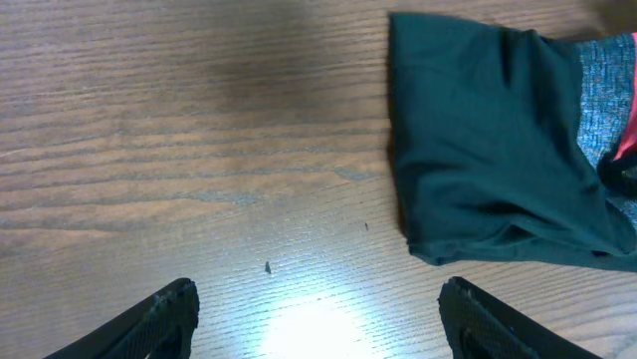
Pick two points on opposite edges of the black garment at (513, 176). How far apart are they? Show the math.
True span ≈ 19.3 cm
Endpoints: (513, 30), (513, 259)
Apparent span = 259 - 30 = 229 px
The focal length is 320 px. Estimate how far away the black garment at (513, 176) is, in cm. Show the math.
Depth = focal length × true span / apparent span = 320 × 19.3 / 229 = 27.0 cm
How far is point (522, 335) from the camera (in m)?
0.061
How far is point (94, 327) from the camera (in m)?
0.223
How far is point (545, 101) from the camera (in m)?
0.262
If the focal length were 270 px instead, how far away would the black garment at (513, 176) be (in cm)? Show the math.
Depth = focal length × true span / apparent span = 270 × 19.3 / 229 = 22.8 cm
